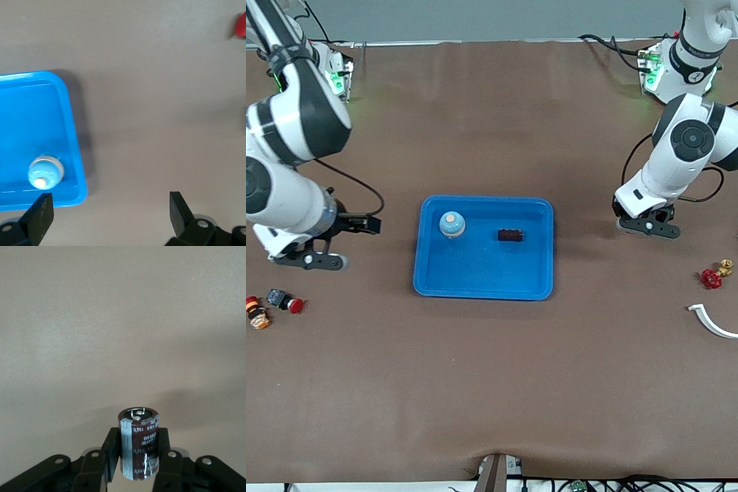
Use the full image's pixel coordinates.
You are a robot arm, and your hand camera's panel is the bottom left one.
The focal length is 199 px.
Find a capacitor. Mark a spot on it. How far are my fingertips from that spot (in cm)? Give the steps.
Where the fingertips would meet: pixel (138, 446), depth ≈ 16.4 cm
Capacitor: pixel (139, 449), depth ≈ 13.7 cm
Forward = object depth - fingertip depth = 13.7 - 16.4 = -2.7 cm
Right of the fingertips ≈ 0.3 cm
Down from the fingertips ≈ -0.8 cm
Straight-line distance = √(forward² + right² + down²) = √((-2.7)² + 0.3² + (-0.8)²) = 2.8 cm
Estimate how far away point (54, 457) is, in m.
0.110
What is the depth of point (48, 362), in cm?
22.0
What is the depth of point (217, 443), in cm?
23.6
